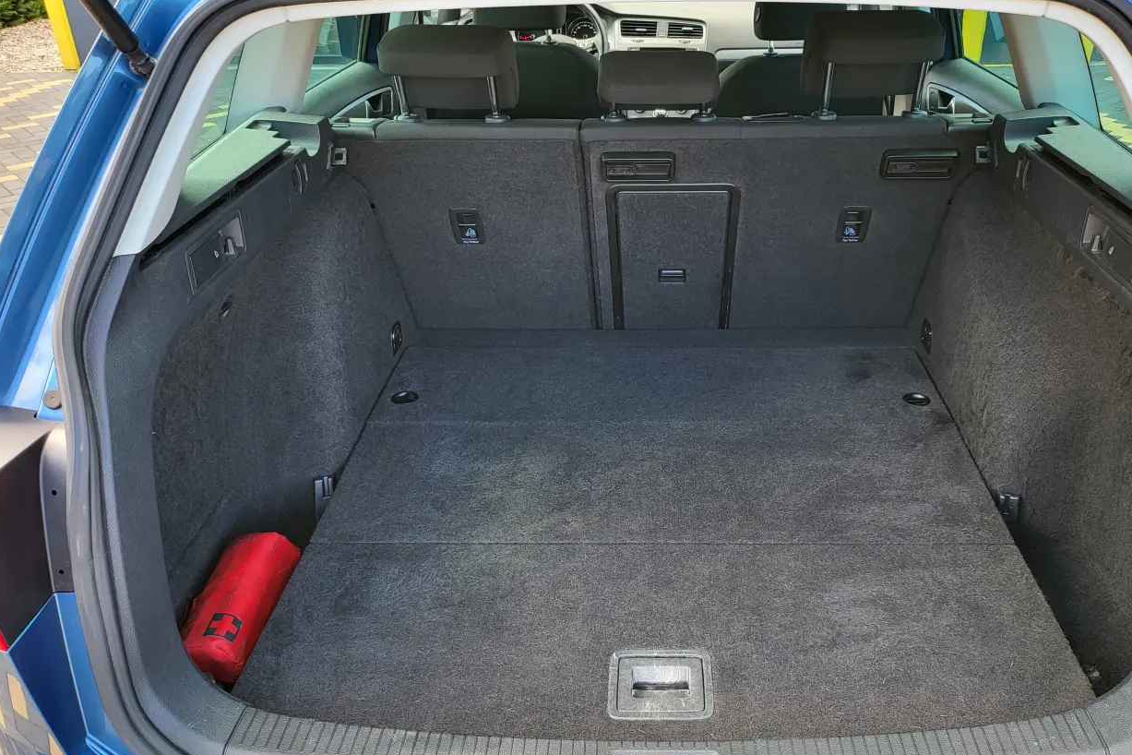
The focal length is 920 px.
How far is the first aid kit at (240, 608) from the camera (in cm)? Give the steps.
Opposite edges: (272, 532), (201, 671)
Real size: about 20.4 cm
Size in pixels = sqrt((272 - 201)^2 + (671 - 532)^2) = 156 px
Distance = focal length * real size / size in pixels = 920 * 20.4 / 156 = 120.3 cm
